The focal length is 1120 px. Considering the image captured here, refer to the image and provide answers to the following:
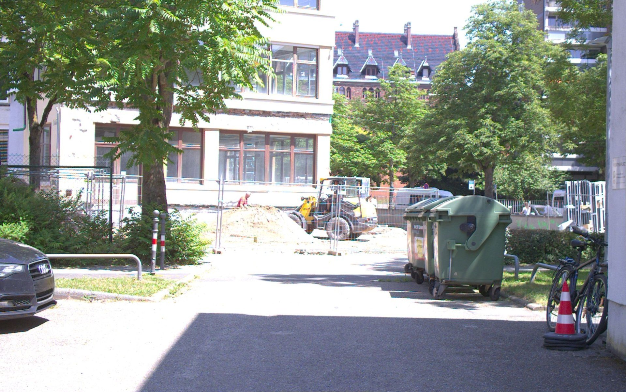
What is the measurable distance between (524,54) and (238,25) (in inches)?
1715

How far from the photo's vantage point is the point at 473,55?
60979 mm

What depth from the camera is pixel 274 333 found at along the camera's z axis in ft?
37.7

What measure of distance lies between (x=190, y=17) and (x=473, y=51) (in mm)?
42309

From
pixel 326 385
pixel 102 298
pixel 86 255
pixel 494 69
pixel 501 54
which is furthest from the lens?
pixel 494 69

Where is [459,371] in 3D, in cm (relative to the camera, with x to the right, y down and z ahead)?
(124, 149, 931)

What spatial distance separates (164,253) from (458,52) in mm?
49058

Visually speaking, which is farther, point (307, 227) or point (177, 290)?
point (307, 227)

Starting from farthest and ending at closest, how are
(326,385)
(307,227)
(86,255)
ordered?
(307,227) > (86,255) > (326,385)

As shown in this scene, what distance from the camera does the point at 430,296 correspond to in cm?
1639

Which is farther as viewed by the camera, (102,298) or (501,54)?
(501,54)

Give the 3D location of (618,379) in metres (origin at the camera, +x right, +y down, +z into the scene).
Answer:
(2.48, 1.51, 9.03)

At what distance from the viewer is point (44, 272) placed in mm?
11158

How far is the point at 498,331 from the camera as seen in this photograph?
11978 millimetres

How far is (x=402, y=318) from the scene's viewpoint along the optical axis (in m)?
13.1

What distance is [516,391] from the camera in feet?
27.7

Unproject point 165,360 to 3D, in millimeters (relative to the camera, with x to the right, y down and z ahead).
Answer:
(-1250, 1433, 9589)

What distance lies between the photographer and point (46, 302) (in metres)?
11.6

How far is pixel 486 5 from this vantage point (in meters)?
64.7

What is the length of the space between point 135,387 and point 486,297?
8.97m

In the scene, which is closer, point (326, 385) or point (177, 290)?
point (326, 385)

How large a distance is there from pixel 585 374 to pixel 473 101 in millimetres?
54012

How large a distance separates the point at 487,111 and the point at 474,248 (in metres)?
47.4
